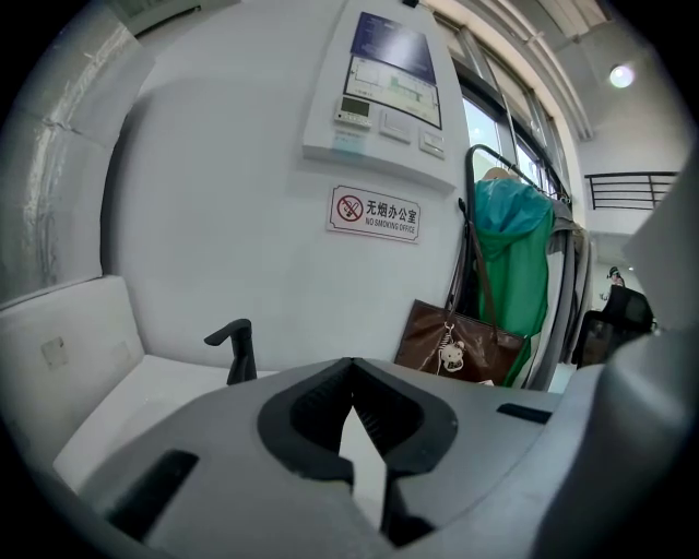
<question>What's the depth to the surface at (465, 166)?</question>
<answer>~15.6 in</answer>
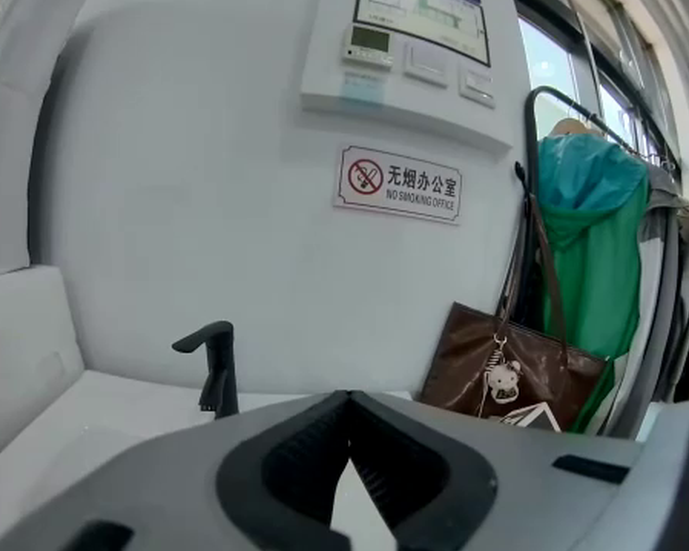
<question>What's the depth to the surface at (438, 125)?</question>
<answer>~14.5 in</answer>
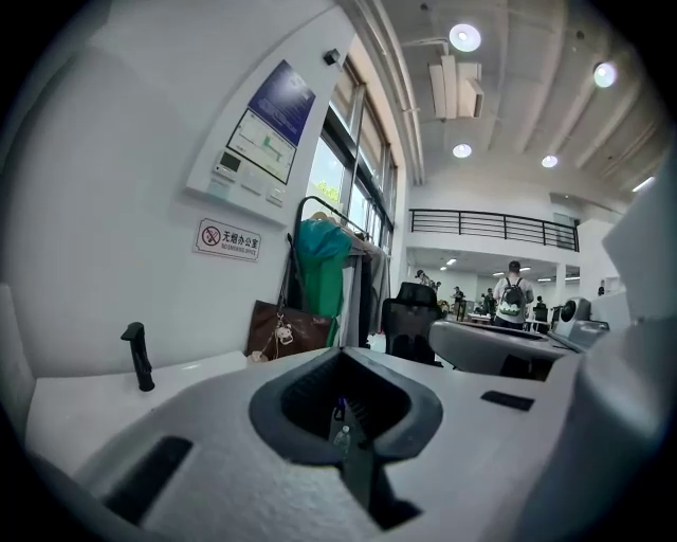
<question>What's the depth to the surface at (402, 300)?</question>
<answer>~45.4 in</answer>
